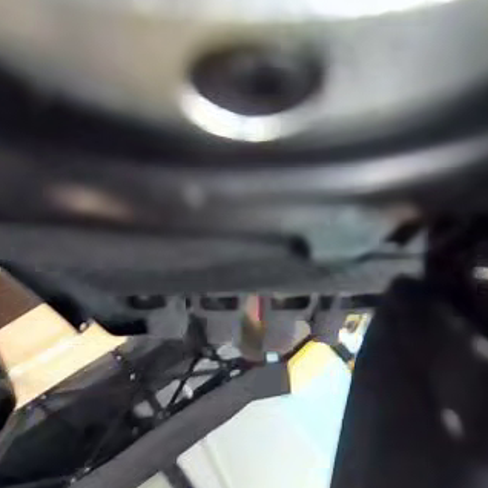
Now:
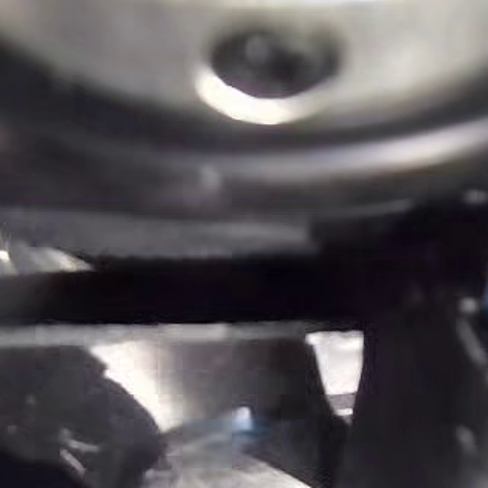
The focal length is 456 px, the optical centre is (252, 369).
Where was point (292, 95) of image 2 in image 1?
moved
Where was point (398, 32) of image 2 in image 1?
moved
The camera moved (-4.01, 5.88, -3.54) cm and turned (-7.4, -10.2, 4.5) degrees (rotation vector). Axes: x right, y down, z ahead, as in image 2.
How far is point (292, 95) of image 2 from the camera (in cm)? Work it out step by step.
Same point in image 1: it moved, so can't triangulate
Depth by eye ≈ 4.9 cm
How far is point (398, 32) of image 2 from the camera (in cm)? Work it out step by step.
Same point in image 1: it moved, so can't triangulate
Depth by eye ≈ 4.8 cm
